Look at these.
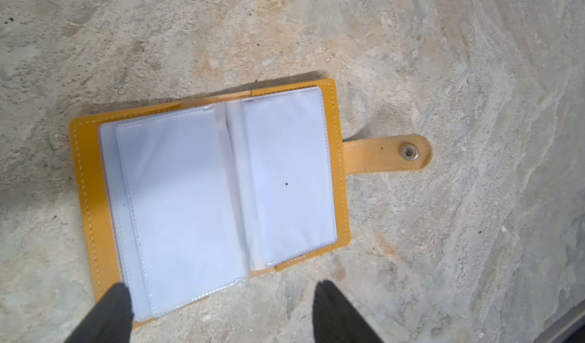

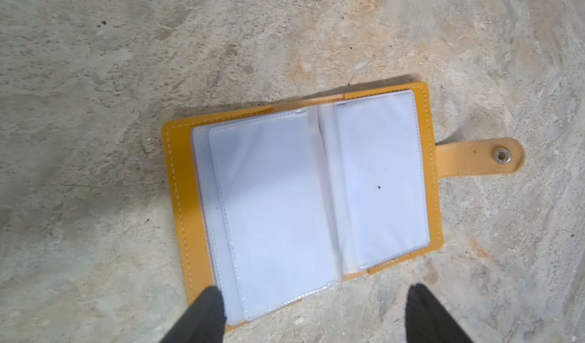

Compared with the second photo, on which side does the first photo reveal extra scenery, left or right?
right
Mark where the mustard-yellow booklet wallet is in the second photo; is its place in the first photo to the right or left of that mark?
left
